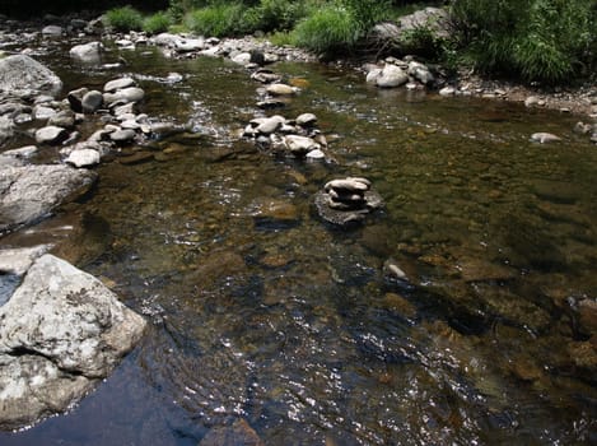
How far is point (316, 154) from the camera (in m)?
6.17
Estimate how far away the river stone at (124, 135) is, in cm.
671.5
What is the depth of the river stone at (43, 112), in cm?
810.2
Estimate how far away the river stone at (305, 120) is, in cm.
724.2
